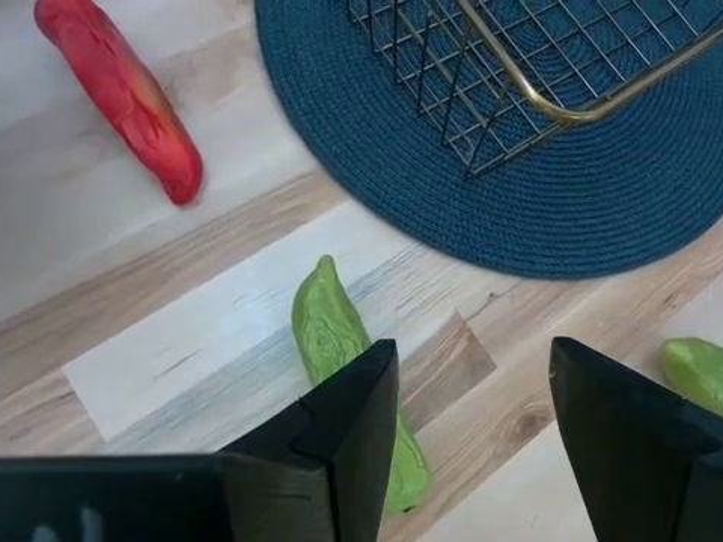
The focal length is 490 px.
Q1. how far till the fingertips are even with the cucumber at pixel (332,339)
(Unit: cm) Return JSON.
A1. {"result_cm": 11.2}

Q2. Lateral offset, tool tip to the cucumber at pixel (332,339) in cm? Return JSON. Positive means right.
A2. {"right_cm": -5.7}

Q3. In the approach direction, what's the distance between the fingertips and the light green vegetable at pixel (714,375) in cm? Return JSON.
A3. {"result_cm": 14.0}

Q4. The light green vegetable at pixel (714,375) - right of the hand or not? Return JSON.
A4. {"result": true}

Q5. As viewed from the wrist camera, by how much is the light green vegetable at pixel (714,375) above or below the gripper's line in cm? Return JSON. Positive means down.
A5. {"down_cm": 9.0}

